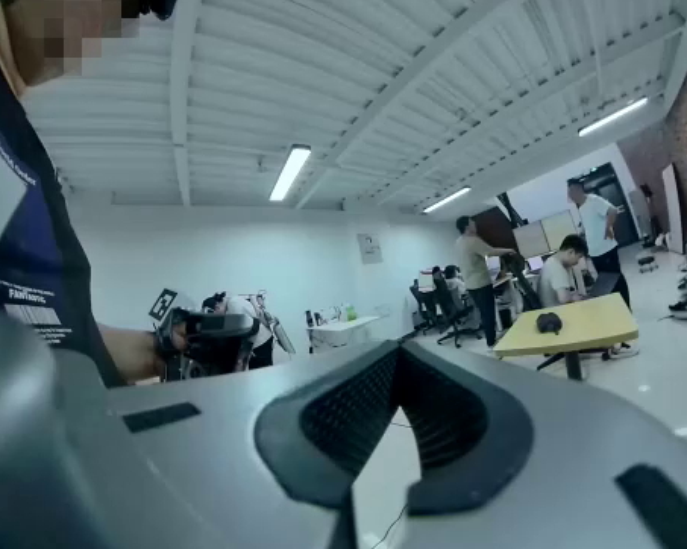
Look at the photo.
Work out how far point (481, 135) is from point (407, 103). (in m)

1.24

What distance separates point (481, 135) from the camera? (in m)

2.33

Which one is less deep in the scene, point (402, 182) or point (452, 296)?

point (452, 296)

Find the depth of point (540, 134). (in m)

2.43

Of point (407, 103) and point (313, 255), which has the smaller depth?

point (407, 103)

